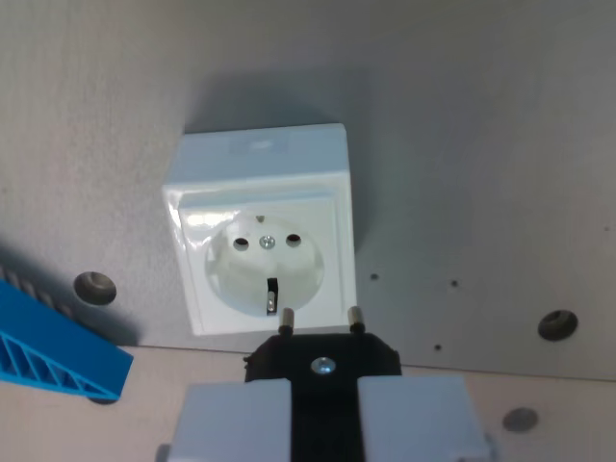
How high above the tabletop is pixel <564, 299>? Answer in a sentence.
It's 0.0 in up.
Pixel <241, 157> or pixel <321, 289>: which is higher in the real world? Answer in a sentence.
It's pixel <321, 289>.
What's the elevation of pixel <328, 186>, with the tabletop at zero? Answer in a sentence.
Its height is 1.8 in.
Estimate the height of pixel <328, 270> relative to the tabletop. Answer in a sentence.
It's 2.0 in up.
